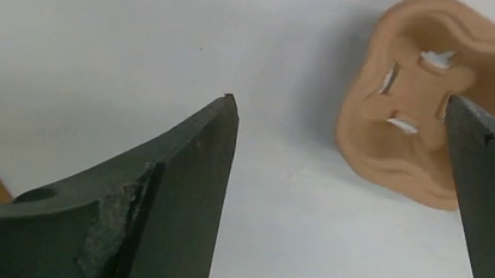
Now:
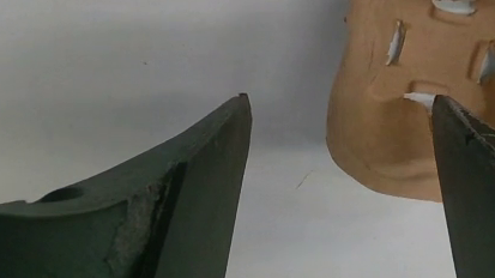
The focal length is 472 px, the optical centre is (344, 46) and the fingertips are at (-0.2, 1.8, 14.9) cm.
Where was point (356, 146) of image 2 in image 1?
[353, 148]
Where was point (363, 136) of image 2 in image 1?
[356, 143]
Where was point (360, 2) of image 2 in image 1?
[377, 37]
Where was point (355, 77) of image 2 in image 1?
[359, 95]
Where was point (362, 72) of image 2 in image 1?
[365, 93]
